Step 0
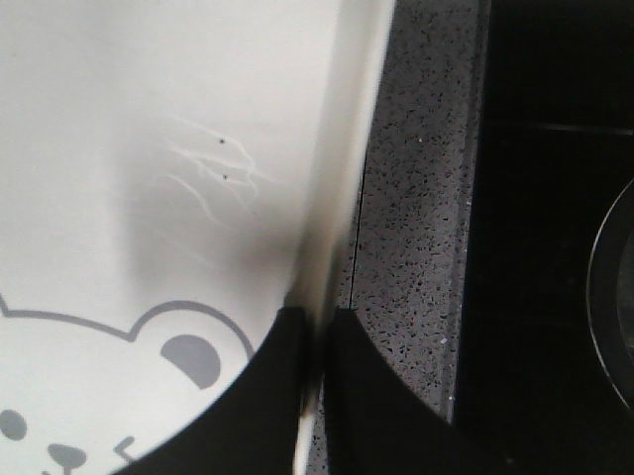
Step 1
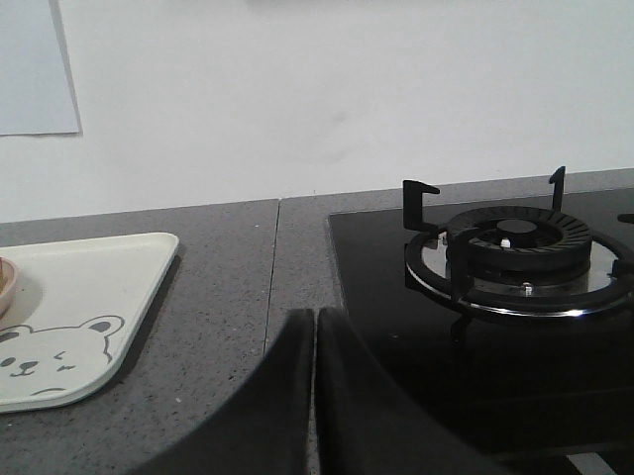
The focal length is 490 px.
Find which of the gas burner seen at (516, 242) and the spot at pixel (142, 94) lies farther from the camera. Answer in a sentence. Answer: The spot at pixel (142, 94) is deeper.
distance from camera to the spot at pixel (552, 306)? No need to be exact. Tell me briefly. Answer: 14 in from the camera.
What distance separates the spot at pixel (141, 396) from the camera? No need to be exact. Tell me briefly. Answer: Depth: 12 in.
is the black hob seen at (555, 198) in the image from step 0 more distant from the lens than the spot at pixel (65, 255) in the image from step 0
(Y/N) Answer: Y
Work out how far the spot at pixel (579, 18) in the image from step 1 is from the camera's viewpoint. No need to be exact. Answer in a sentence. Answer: The spot at pixel (579, 18) in the image from step 1 sits about 24 in away.
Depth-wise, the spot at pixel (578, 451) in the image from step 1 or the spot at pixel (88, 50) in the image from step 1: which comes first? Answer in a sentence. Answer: The spot at pixel (578, 451) in the image from step 1 is the nearer one.
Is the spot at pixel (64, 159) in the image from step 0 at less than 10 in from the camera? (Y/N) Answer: Y
